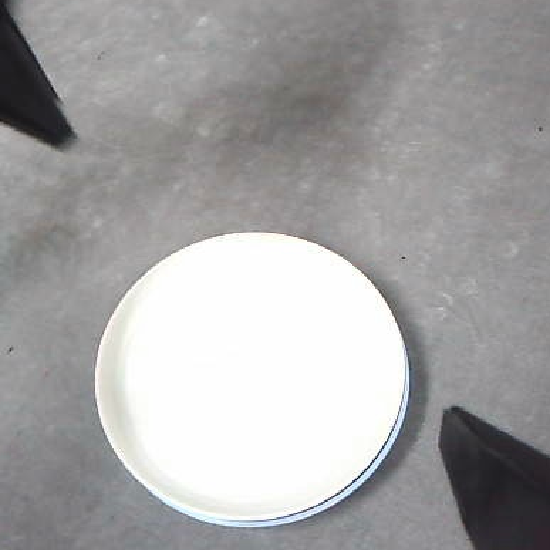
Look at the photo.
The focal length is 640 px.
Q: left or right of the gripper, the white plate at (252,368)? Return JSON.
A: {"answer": "right"}
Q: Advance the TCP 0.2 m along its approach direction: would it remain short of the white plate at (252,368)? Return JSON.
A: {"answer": true}
